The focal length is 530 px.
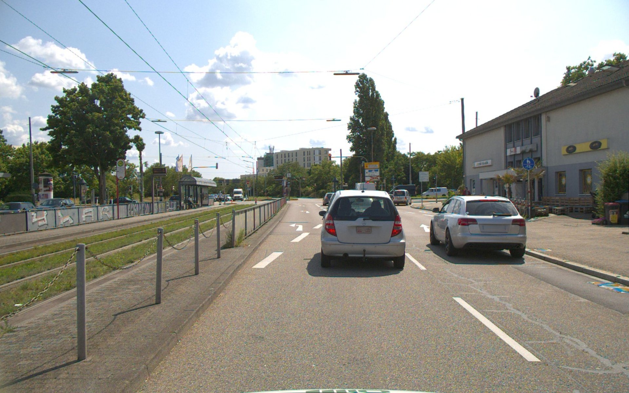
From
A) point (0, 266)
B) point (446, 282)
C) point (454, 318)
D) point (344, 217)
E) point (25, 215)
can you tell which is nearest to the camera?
point (454, 318)

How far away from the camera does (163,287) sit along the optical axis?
26.4 feet

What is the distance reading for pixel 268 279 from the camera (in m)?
9.51

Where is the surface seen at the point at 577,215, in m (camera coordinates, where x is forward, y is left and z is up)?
(27.27, -13.28, -1.06)

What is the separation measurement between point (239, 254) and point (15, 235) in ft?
41.1

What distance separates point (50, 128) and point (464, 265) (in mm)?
51812

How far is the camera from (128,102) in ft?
181

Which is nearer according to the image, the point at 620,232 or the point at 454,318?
the point at 454,318

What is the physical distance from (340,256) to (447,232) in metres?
4.61

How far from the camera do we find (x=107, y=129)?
53.7 metres

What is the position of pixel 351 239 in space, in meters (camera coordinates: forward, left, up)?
(10.37, -0.62, -0.87)

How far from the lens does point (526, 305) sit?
7343 mm

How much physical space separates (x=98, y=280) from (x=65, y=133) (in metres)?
46.9

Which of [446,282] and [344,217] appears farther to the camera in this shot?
[344,217]

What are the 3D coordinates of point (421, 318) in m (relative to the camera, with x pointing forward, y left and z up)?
(6.55, -1.27, -1.48)

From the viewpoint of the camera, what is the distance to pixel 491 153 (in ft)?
155

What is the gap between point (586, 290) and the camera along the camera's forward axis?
852 centimetres

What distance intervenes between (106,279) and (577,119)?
31154mm

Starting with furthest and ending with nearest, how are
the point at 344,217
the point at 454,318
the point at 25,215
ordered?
the point at 25,215 > the point at 344,217 > the point at 454,318

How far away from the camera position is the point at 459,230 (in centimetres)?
1251

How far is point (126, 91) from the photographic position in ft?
183

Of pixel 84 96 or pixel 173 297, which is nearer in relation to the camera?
pixel 173 297

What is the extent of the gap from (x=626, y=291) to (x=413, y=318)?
4.25m
